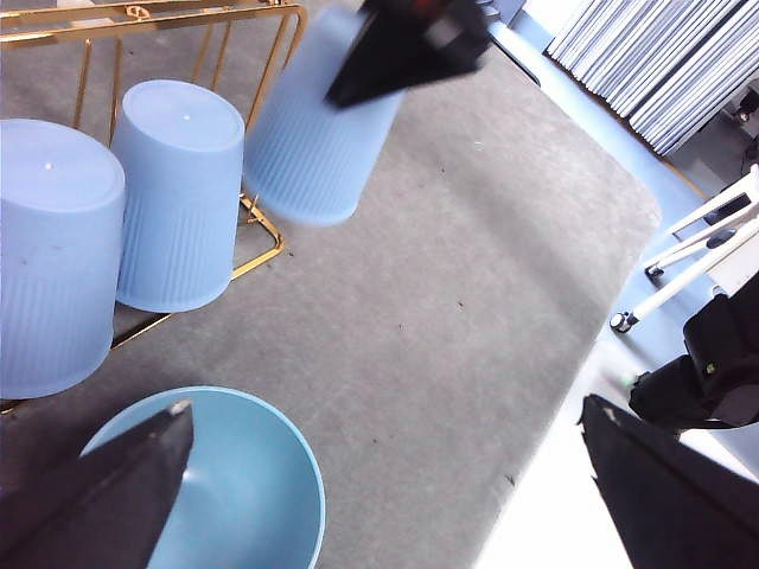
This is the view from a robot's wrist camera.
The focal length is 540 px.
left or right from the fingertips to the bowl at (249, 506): Left.
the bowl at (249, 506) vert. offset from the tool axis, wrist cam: Down 15.0 centimetres.
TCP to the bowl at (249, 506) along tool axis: 13.3 centimetres.
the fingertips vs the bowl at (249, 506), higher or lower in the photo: Higher.
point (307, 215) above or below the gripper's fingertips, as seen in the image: Above.
